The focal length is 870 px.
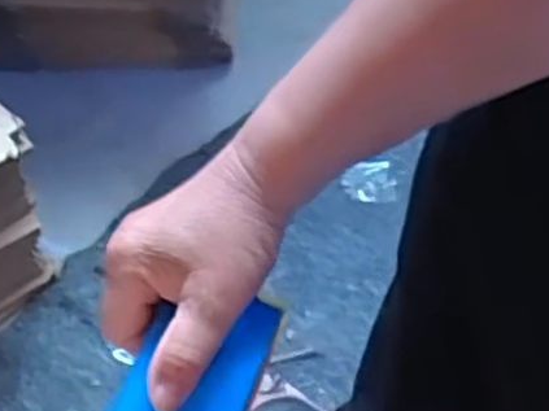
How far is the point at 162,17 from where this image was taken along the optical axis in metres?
1.00

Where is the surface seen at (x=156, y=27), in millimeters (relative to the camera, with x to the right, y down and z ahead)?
(-136, -203, 1011)

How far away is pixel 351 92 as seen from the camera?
15.45 inches

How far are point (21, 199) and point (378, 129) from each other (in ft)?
1.63

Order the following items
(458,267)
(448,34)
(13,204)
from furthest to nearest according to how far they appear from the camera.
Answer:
(13,204)
(458,267)
(448,34)

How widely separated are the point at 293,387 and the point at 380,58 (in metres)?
0.44

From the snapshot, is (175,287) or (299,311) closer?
(175,287)

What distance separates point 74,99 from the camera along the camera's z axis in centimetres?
105.8

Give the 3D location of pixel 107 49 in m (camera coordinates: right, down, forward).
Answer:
(-0.202, -0.187, 1.052)

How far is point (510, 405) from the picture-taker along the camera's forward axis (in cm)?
56.6

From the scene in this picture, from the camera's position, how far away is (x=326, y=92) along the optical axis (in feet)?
1.30

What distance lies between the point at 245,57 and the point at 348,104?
0.73 m

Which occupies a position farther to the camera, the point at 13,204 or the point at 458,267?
the point at 13,204

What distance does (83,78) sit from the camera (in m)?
1.09

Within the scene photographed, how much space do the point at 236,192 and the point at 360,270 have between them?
477mm

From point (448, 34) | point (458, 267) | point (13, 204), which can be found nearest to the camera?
point (448, 34)

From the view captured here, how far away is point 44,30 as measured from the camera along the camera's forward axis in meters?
1.02

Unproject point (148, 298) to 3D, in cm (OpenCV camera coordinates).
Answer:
(-6.1, 4.5, 41.9)

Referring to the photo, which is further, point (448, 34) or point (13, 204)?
point (13, 204)

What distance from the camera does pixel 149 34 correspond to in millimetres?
1021

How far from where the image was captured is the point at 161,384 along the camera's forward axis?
39.7cm

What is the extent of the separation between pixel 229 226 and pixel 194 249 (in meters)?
0.02

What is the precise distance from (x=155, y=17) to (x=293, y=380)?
0.45 metres
